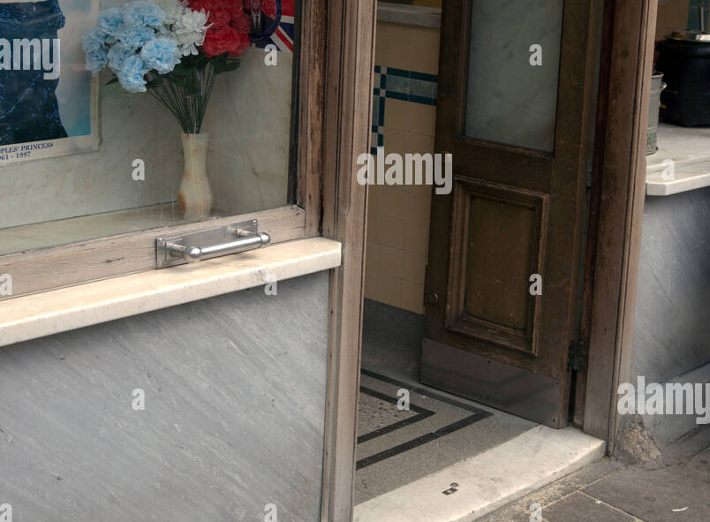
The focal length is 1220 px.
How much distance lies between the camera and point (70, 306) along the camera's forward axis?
9.58 ft

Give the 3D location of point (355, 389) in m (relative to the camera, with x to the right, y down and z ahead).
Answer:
(0.00, 0.38, 3.64)

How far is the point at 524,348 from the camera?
16.1 ft

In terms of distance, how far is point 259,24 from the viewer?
3.45 m

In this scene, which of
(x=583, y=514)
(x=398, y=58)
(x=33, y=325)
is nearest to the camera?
(x=33, y=325)

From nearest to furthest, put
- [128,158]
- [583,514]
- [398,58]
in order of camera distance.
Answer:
[128,158], [583,514], [398,58]

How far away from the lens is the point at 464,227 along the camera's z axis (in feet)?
16.5

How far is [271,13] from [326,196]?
547mm

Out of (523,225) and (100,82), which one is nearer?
(100,82)

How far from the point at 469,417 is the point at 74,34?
8.18ft

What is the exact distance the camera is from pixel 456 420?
16.3 ft

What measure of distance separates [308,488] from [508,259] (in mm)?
1622

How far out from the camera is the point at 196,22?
11.0ft

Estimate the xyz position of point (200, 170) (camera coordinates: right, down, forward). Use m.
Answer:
(-0.43, -0.25, 3.43)

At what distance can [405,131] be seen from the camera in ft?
17.4

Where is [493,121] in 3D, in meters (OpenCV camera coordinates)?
(0.56, -0.57, 4.90)

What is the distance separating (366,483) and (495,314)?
1.00m

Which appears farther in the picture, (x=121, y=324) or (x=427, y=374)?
(x=427, y=374)

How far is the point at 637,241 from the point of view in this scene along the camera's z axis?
4.51 m

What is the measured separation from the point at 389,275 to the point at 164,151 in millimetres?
2226

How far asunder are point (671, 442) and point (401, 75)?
1922mm

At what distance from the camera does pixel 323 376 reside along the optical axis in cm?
359

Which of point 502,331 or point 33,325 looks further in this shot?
point 502,331
